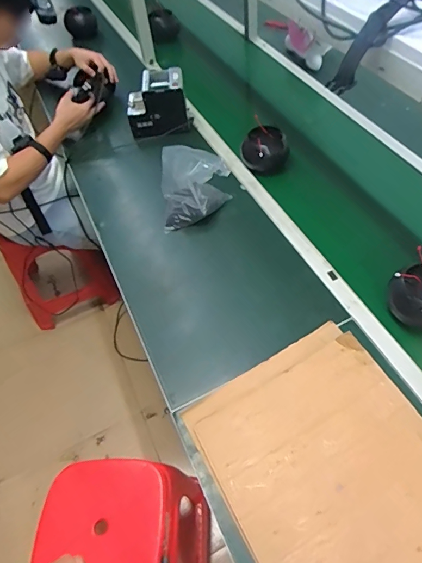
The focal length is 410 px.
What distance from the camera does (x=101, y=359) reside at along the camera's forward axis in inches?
68.09

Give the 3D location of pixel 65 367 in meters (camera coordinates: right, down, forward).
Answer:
(-0.577, 0.340, 1.733)

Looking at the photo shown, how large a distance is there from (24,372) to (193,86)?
140.2 centimetres

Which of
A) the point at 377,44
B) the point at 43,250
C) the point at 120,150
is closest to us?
the point at 377,44

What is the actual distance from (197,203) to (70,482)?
69.4cm

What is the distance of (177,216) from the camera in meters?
1.016

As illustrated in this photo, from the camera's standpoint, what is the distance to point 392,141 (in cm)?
105.8

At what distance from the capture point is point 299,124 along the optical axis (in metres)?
1.786

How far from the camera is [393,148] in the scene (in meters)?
1.016

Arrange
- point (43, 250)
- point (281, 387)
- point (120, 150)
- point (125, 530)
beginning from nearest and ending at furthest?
point (281, 387) → point (125, 530) → point (120, 150) → point (43, 250)

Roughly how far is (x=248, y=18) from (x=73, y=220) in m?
1.050

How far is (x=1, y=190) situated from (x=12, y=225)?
25.8cm

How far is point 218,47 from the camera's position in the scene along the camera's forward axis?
68.54 inches

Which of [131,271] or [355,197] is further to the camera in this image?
[355,197]

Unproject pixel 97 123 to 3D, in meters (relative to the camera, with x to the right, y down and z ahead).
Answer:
(-0.380, -0.532, 1.403)

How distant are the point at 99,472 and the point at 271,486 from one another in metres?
0.489

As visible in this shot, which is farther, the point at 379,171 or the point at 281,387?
the point at 379,171

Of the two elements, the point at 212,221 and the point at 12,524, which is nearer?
the point at 212,221

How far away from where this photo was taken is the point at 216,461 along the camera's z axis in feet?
2.270

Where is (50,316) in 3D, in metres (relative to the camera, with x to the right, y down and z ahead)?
(-0.643, 0.137, 1.747)

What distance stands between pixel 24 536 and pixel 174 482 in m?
0.671

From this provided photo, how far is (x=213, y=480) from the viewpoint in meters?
0.679

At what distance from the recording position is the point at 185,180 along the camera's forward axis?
3.356ft
